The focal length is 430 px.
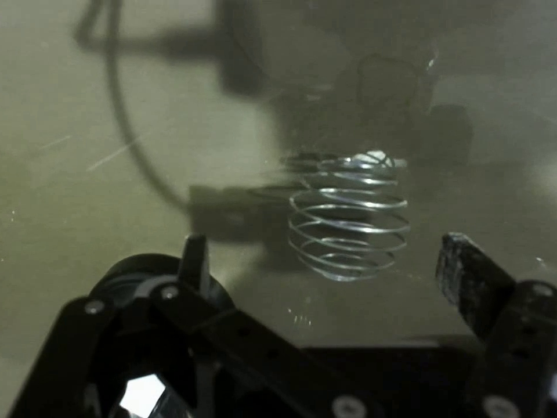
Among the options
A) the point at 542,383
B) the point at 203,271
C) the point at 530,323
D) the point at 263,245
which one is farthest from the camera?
the point at 263,245

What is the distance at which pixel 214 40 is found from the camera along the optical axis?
19.1cm

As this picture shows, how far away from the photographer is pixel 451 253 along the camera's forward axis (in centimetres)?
15.7

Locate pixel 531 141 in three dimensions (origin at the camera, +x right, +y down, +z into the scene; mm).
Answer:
(107, -29, 190)

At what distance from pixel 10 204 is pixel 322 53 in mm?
201

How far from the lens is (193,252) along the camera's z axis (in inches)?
5.44

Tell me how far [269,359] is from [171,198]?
0.16 meters

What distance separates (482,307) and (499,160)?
85mm

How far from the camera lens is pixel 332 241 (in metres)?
0.22

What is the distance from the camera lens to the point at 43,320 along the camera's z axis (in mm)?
283

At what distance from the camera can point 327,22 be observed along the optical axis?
182 millimetres

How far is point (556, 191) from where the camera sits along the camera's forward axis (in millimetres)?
197

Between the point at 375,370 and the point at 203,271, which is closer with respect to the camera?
the point at 375,370

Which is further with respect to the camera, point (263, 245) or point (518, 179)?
point (263, 245)

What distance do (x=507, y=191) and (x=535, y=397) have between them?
0.14 m

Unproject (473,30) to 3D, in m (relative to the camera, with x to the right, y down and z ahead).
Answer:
(0.077, -0.071, 0.176)

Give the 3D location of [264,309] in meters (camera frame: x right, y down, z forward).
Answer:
(-0.008, 0.059, 0.249)

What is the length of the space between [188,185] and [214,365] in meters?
0.14

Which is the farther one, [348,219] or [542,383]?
[348,219]

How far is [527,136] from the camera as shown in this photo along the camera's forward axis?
190 mm

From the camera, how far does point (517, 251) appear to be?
0.21m

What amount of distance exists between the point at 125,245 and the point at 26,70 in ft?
0.35

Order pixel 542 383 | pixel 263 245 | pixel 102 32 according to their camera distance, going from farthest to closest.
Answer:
pixel 263 245
pixel 102 32
pixel 542 383
